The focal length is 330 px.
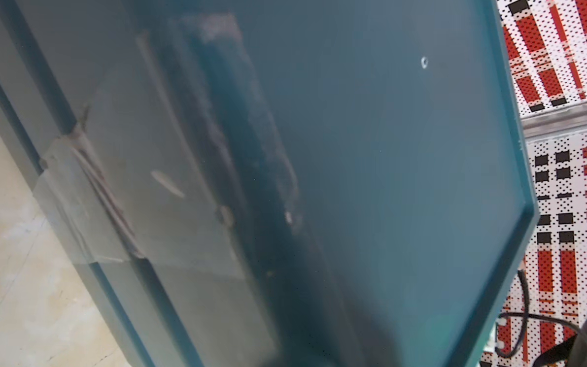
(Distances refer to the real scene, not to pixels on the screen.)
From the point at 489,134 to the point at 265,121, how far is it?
5.77 inches

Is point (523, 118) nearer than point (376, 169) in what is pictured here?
No

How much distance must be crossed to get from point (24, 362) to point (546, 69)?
695 mm

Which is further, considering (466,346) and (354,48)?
(466,346)

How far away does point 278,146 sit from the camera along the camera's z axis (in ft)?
0.225

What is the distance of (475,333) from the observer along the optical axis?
5.06 inches

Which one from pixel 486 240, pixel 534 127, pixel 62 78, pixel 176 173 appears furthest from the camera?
pixel 534 127

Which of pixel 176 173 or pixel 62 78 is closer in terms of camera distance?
pixel 176 173

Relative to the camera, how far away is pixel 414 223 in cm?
11.0

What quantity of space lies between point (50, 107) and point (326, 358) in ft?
0.337

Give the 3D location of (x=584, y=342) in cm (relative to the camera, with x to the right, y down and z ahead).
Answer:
(16.8, 8.6, 16.9)

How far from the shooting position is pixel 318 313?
0.070 m

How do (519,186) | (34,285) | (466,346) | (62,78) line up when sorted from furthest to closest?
(34,285), (519,186), (466,346), (62,78)

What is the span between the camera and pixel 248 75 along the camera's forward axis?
0.217 feet

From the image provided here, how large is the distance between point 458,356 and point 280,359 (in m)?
0.088

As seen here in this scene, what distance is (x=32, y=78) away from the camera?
10.5 centimetres

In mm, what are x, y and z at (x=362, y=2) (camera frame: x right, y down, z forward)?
(21, -49, 101)

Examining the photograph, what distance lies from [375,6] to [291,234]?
0.250 feet

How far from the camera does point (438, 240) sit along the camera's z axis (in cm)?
12.0

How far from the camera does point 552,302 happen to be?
515 millimetres

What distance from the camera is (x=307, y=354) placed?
7.0 centimetres

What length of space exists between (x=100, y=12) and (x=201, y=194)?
3.6 centimetres

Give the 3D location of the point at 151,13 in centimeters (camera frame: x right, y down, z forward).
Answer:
(-2.3, -2.6, 6.0)
